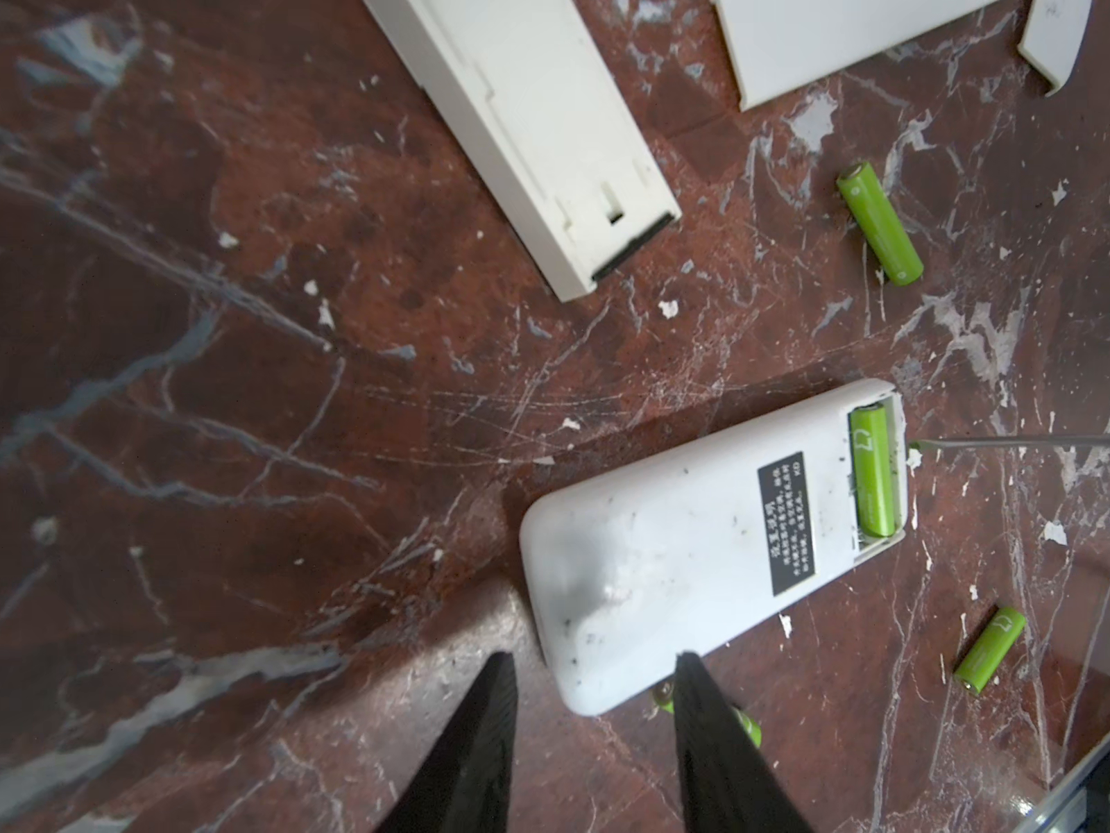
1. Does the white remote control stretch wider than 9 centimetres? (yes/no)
No
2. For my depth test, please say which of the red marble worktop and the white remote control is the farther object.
white remote control
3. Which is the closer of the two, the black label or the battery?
black label
